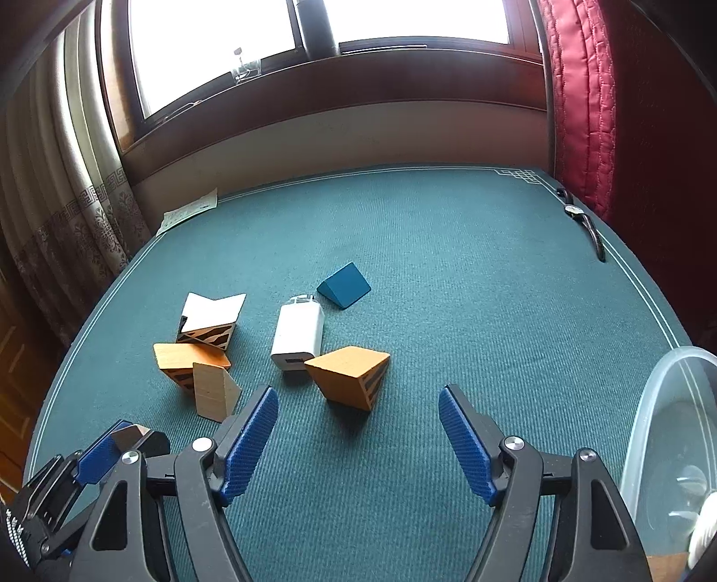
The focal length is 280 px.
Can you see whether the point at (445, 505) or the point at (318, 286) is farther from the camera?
The point at (318, 286).
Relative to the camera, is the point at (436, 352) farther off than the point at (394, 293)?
No.
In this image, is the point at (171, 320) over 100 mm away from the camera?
Yes.
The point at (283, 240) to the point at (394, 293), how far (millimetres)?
Approximately 160 mm.
